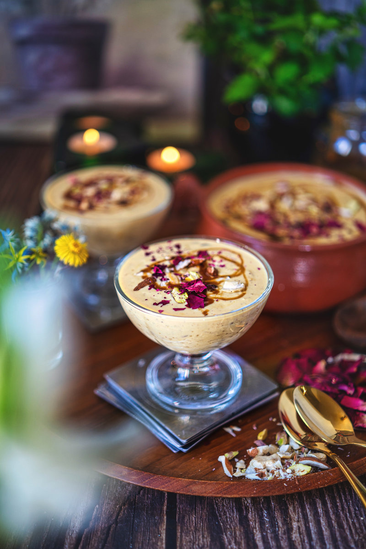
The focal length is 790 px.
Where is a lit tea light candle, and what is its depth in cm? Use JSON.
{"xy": [170, 159], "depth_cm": 88.8}
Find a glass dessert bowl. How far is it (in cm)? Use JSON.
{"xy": [193, 313], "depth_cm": 48.9}
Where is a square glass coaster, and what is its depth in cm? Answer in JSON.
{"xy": [180, 419], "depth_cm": 53.4}
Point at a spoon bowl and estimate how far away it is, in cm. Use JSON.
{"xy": [297, 423], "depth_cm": 52.7}
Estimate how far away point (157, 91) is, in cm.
101.0
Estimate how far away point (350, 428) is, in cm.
52.2
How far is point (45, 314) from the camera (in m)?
0.581
